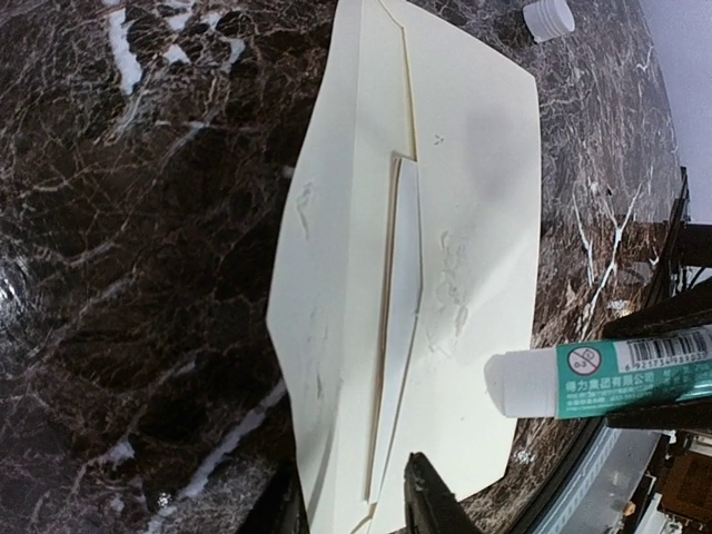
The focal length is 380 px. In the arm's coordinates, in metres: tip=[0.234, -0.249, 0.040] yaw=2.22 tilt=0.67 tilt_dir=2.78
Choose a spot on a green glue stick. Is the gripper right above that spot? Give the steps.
Green glue stick: pixel (592, 378)
Where the gripper would land: (308, 432)
Error right in the picture ≈ 0.053 m
Error up in the picture ≈ 0.023 m
Picture right, in the arm's axes = (cos(yaw), sin(yaw)) = (cos(2.22), sin(2.22)) = (-0.605, 0.797)
Picture up, in the arm's axes = (-sin(yaw), cos(yaw)) = (-0.797, -0.605)
Move = error right × picture right + error up × picture up = 0.053 × (-0.605, 0.797) + 0.023 × (-0.797, -0.605) = (-0.050, 0.028) m
Goal = tip + move = (0.234, -0.249) + (-0.050, 0.028) = (0.184, -0.221) m
Distance to move = √((-0.050)² + 0.028²) = 0.057 m
Lined up (within 0.02 m)? 0.057 ≥ 0.02, so no
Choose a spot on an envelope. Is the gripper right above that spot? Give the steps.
Envelope: pixel (404, 278)
Where the gripper would land: (308, 432)
Error right in the picture ≈ 0.038 m
Error up in the picture ≈ 0.047 m
Picture right, in the arm's axes = (cos(yaw), sin(yaw)) = (cos(2.22), sin(2.22)) = (-0.605, 0.797)
Picture up, in the arm's axes = (-sin(yaw), cos(yaw)) = (-0.797, -0.605)
Move = error right × picture right + error up × picture up = 0.038 × (-0.605, 0.797) + 0.047 × (-0.797, -0.605) = (-0.060, 0.002) m
Goal = tip + move = (0.234, -0.249) + (-0.060, 0.002) = (0.174, -0.247) m
Distance to move = √((-0.060)² + 0.002²) = 0.060 m
Lined up (within 0.02 m)? 0.060 ≥ 0.02, so no
